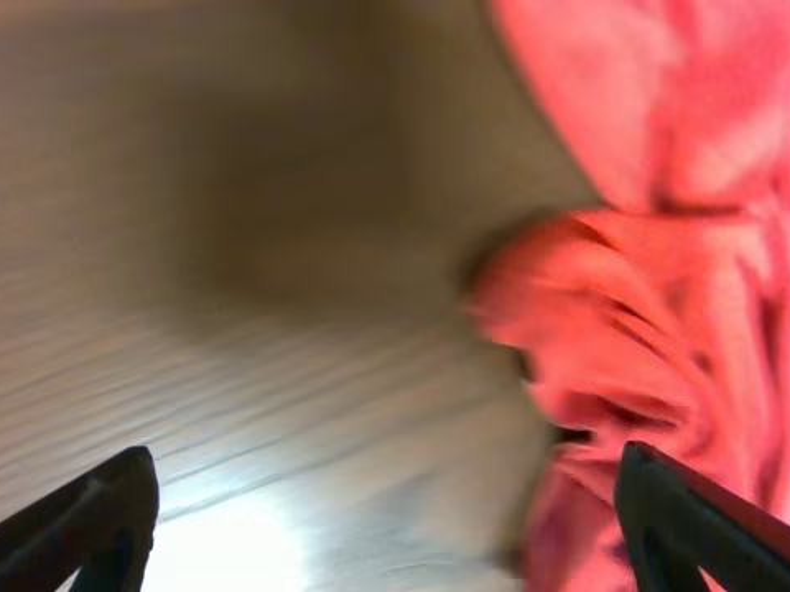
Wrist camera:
Report the distance the red cloth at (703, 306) lies ahead of the fingertips along the gripper's heading.
A. 10.9 centimetres
B. 23.7 centimetres
C. 51.9 centimetres
D. 5.0 centimetres

A

What lateral offset do the fingertips have to make up to be aligned with the red cloth?
A. 12.0 centimetres to the right
B. 12.0 centimetres to the left

A

